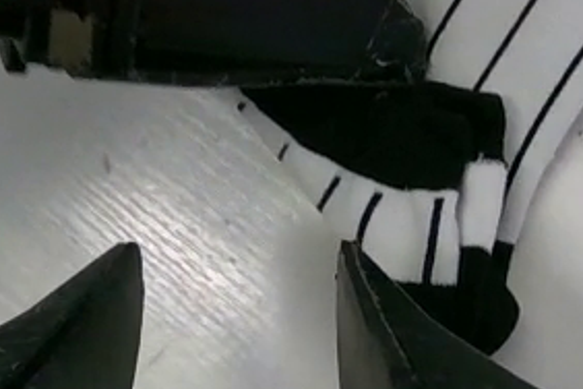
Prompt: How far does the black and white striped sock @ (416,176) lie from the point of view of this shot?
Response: about 179 mm

